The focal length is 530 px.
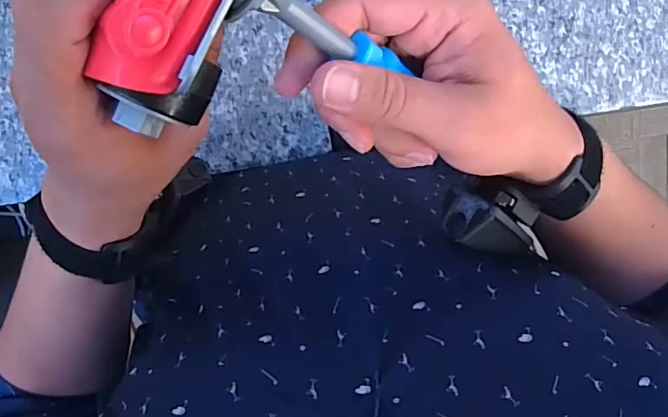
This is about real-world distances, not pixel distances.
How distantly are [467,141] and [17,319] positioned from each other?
0.298 meters

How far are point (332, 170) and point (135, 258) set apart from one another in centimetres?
16.1

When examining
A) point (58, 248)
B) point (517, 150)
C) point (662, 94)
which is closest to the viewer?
point (517, 150)

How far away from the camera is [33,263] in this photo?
29.3 centimetres

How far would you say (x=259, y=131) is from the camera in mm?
424

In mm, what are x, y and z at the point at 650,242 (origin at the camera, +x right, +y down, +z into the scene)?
(211, 26, 309)

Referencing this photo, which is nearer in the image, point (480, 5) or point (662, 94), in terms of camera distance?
point (480, 5)

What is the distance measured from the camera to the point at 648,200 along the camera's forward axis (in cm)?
31.9

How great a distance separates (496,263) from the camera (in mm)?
277

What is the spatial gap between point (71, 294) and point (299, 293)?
141mm

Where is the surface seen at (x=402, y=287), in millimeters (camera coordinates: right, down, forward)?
(35, 41, 273)

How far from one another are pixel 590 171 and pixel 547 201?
29mm

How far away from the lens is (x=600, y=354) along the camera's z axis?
0.715ft

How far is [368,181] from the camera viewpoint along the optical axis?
0.370m

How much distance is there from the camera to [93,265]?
0.261 m

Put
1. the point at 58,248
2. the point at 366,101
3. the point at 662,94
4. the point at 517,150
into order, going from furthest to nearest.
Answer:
the point at 662,94 → the point at 58,248 → the point at 517,150 → the point at 366,101

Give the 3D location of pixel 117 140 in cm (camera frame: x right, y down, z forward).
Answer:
(-8.0, -2.5, 18.5)

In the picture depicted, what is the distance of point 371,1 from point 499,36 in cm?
5.6

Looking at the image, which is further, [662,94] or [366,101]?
[662,94]

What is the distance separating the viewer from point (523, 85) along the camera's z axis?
21.6 centimetres

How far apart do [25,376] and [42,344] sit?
3.6 centimetres

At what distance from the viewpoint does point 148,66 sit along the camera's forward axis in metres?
0.148
